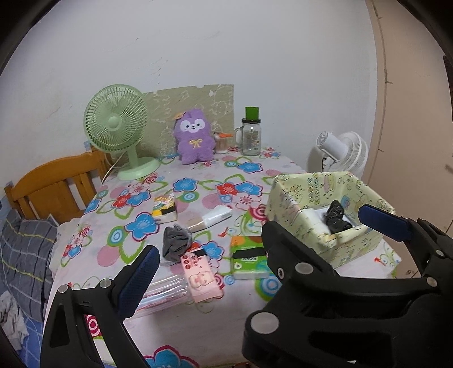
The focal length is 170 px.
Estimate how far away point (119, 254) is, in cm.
27.2
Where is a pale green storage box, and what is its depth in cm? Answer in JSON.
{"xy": [359, 246], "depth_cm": 20.8}
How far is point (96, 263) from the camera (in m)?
0.24
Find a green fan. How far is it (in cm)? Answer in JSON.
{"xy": [119, 127], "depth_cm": 39.2}
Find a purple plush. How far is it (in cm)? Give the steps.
Location: (194, 137)
Edge pixels: (175, 141), (211, 132)
Span in pixels = sqrt((211 - 175)^2 + (141 - 132)^2) = 37 px
Actual span: about 13.6 cm
Depth = focal length * actual span / span in pixels = 170 * 13.6 / 37 = 62.5 cm
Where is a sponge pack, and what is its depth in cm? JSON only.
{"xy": [166, 209], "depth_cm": 34.8}
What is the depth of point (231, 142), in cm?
74.2
